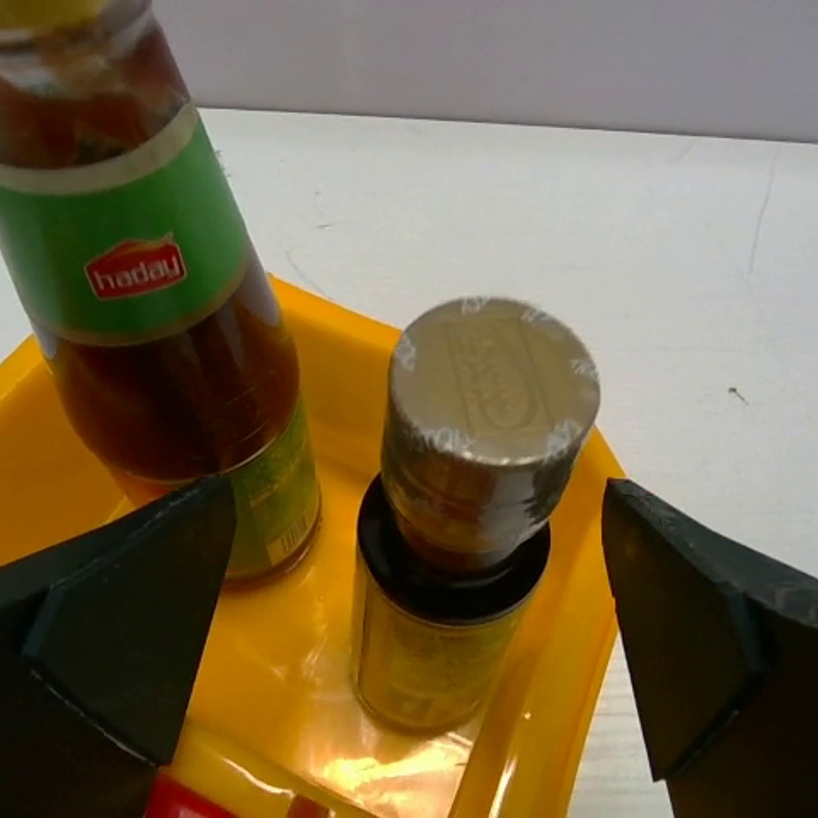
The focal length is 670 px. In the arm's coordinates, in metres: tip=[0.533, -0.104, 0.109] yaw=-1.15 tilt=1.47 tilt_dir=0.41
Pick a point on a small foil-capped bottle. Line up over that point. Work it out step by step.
Small foil-capped bottle: at (478, 443)
Going straight down, the gripper lands at: (414, 490)
Offset right in the picture: about 0.004 m
Offset up in the picture: about -0.026 m, after correcting for the viewing angle (in raw pixels, the point is above the landing spot)
Picture right, in the arm's axes = (cos(yaw), sin(yaw)) = (cos(-1.15), sin(-1.15)) = (0.408, -0.913)
Picture up, in the arm's axes = (-sin(yaw), cos(yaw)) = (0.913, 0.408)
Move = offset right * picture right + offset up * picture up = 0.004 * (0.408, -0.913) + (-0.026) * (0.913, 0.408) = (-0.022, -0.014) m
Target = tip + move = (0.533, -0.104) + (-0.022, -0.014) = (0.511, -0.118) m
Distance to move = sqrt((-0.022)^2 + (-0.014)^2) = 0.026 m
Lined up before moving (within 0.02 m)? 0.026 >= 0.02, so no
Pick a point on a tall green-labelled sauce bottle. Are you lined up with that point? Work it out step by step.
Tall green-labelled sauce bottle: at (162, 290)
Going straight down, the gripper lands at: (414, 490)
Offset right in the picture: about -0.046 m
Offset up in the picture: about 0.011 m
Picture right, in the arm's axes = (cos(yaw), sin(yaw)) = (cos(-1.15), sin(-1.15)) = (0.408, -0.913)
Picture up, in the arm's axes = (-sin(yaw), cos(yaw)) = (0.913, 0.408)
Move = offset right * picture right + offset up * picture up = -0.046 * (0.408, -0.913) + 0.011 * (0.913, 0.408) = (-0.009, 0.046) m
Target = tip + move = (0.533, -0.104) + (-0.009, 0.046) = (0.524, -0.058) m
Distance to move = sqrt((-0.009)^2 + 0.046^2) = 0.047 m
Lined up (within 0.02 m)? 0.047 >= 0.02, so no
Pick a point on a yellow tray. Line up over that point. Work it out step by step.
Yellow tray: at (9, 495)
Going straight down, the gripper lands at: (414, 490)
Offset right in the picture: about -0.107 m
Offset up in the picture: about 0.012 m
Picture right, in the arm's axes = (cos(yaw), sin(yaw)) = (cos(-1.15), sin(-1.15)) = (0.408, -0.913)
Picture up, in the arm's axes = (-sin(yaw), cos(yaw)) = (0.913, 0.408)
Move = offset right * picture right + offset up * picture up = -0.107 * (0.408, -0.913) + 0.012 * (0.913, 0.408) = (-0.033, 0.103) m
Target = tip + move = (0.533, -0.104) + (-0.033, 0.103) = (0.500, -0.001) m
Distance to move = sqrt((-0.033)^2 + 0.103^2) = 0.108 m
Lined up before moving (within 0.02 m)? 0.108 >= 0.02, so no
